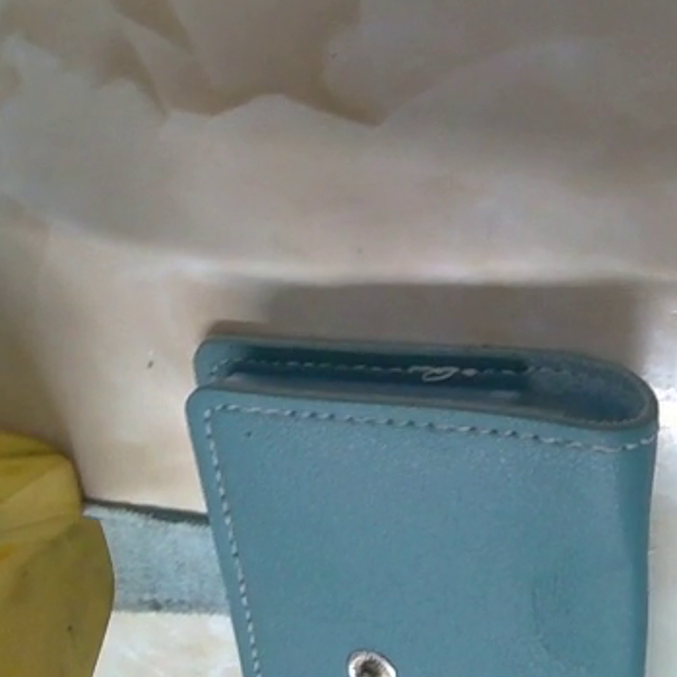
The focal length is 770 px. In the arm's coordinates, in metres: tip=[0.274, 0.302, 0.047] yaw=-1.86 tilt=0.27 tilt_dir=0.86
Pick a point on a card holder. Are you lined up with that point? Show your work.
Card holder: at (421, 548)
Where the gripper would land: (467, 471)
Gap right in the image ≈ -0.007 m
Gap up in the image ≈ -0.015 m
Image right, in the arm's axes = (cos(yaw), sin(yaw)) = (cos(-1.86), sin(-1.86)) = (-0.285, -0.958)
Image up, in the arm's axes = (-sin(yaw), cos(yaw)) = (0.958, -0.285)
Move = gap right × image right + gap up × image up = -0.007 × (-0.285, -0.958) + (-0.015) × (0.958, -0.285) = (-0.012, 0.011) m
New position = tip + move = (0.274, 0.302) + (-0.012, 0.011) = (0.262, 0.313) m
Length of the move = √((-0.012)² + 0.011²) = 0.016 m
Lined up (within 0.02 m)? 0.016 < 0.02, so yes
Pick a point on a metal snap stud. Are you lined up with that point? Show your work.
Metal snap stud: at (371, 672)
Where the gripper would land: (467, 471)
Gap right in the image ≈ -0.016 m
Gap up in the image ≈ -0.044 m
Image right, in the arm's axes = (cos(yaw), sin(yaw)) = (cos(-1.86), sin(-1.86)) = (-0.285, -0.958)
Image up, in the arm's axes = (-sin(yaw), cos(yaw)) = (0.958, -0.285)
Move = gap right × image right + gap up × image up = -0.016 × (-0.285, -0.958) + (-0.044) × (0.958, -0.285) = (-0.038, 0.028) m
New position = tip + move = (0.274, 0.302) + (-0.038, 0.028) = (0.236, 0.330) m
Length of the move = √((-0.038)² + 0.028²) = 0.047 m
Lined up (within 0.02 m)? 0.047 ≥ 0.02, so no
